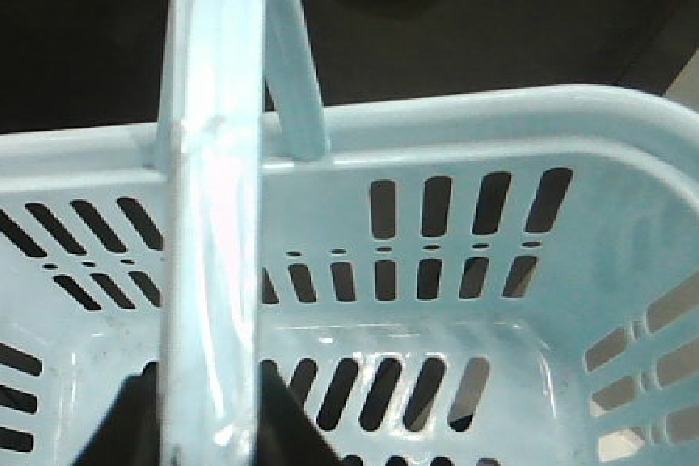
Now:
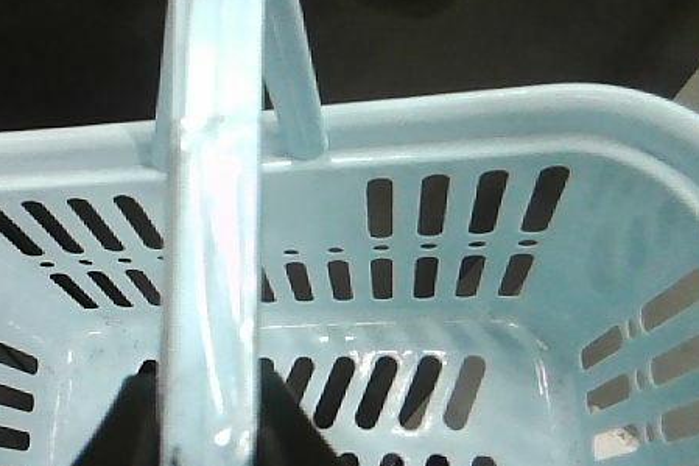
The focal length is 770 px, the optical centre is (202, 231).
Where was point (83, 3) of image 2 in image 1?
[61, 12]
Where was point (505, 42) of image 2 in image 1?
[490, 42]
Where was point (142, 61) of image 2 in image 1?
[123, 70]
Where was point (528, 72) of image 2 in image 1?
[515, 71]
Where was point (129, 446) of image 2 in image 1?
on the gripper
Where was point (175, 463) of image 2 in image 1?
moved
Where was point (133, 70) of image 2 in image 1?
[113, 79]
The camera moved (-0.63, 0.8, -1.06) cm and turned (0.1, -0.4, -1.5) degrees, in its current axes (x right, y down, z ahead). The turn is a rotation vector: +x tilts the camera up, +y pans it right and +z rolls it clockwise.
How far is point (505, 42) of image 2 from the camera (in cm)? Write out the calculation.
Same point in image 1: (490, 42)
Lens distortion: small
With the camera's turn undone = (490, 42) rotated by (-0.1, 0.4, 1.5) degrees = (501, 51)
Disparity in y = 51 - 42 = 9 px, too small to triangulate
Depth by eye ~ 57.8 cm
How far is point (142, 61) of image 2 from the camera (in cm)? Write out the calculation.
Same point in image 1: (123, 70)
Lens distortion: small
With the camera's turn undone = (123, 70) rotated by (-0.1, 0.4, 1.5) degrees = (133, 70)
Disparity in x = 133 - 142 = -9 px, too small to triangulate
Depth by eye ~ 58.8 cm
